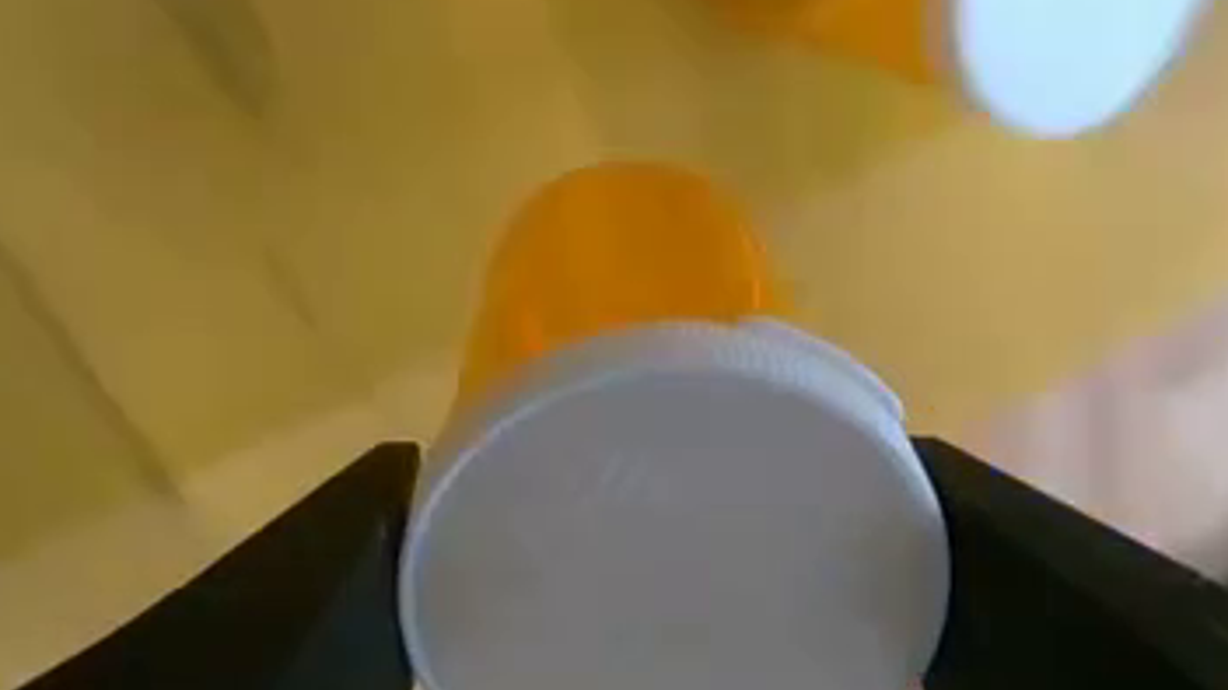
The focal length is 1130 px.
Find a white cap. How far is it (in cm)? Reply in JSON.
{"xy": [673, 555], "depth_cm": 8.7}
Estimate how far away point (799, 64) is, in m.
0.195
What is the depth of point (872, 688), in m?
0.090
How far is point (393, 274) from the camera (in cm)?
17.8
